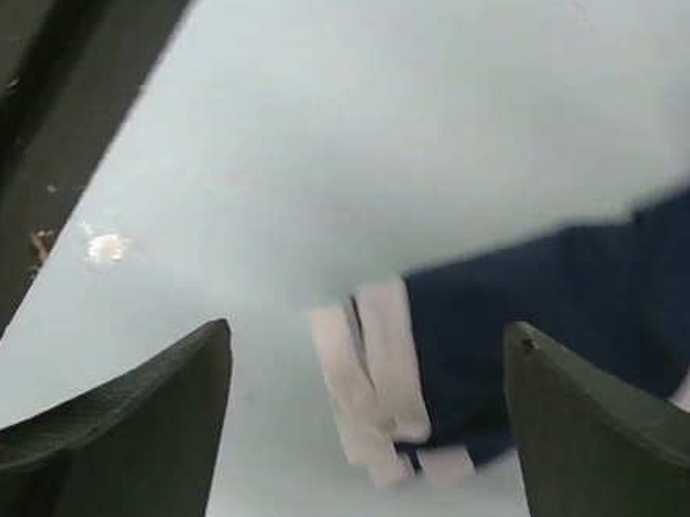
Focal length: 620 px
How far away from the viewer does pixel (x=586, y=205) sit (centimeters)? Its depth is about 23.2 centimeters.
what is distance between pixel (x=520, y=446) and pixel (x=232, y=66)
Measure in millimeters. They're about 156 millimeters apart.
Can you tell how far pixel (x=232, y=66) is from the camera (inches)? It's roughly 8.4 inches from the lens.
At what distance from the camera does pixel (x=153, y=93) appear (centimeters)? It's 21.3 centimeters away.
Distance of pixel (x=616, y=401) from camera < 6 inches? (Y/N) Y
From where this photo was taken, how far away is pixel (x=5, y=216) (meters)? 0.228 meters.
